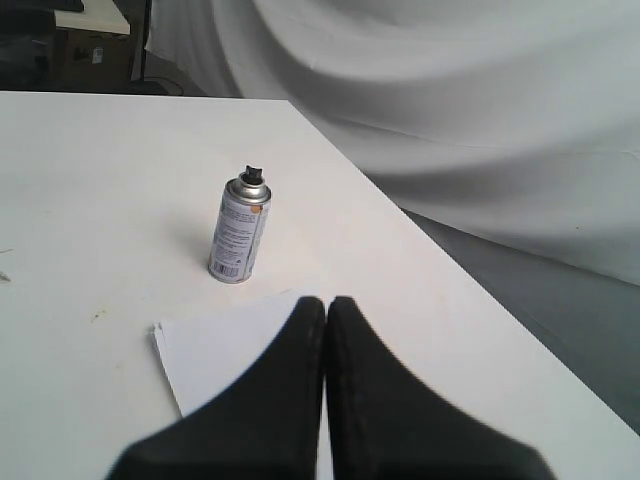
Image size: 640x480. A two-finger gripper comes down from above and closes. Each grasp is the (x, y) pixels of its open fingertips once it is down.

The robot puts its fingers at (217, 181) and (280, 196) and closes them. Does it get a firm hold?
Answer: Yes

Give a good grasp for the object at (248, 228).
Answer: [[211, 184], [283, 197]]

